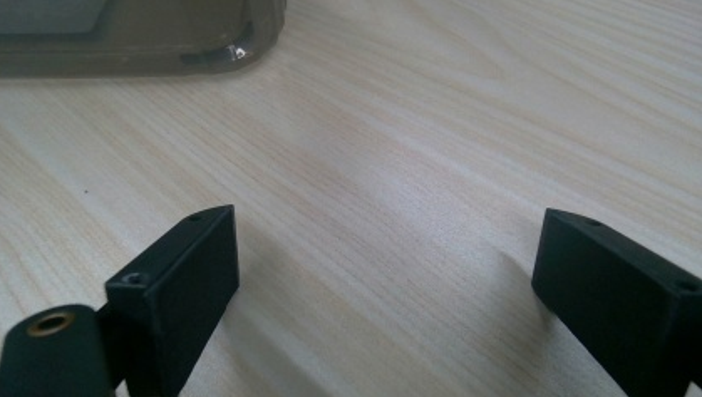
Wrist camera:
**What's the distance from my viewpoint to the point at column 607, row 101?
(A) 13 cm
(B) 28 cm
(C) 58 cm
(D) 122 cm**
A

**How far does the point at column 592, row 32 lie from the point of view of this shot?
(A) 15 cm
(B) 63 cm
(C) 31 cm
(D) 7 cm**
A

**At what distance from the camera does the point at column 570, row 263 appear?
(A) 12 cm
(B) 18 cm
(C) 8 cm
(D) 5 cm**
C

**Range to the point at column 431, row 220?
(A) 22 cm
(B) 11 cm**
B

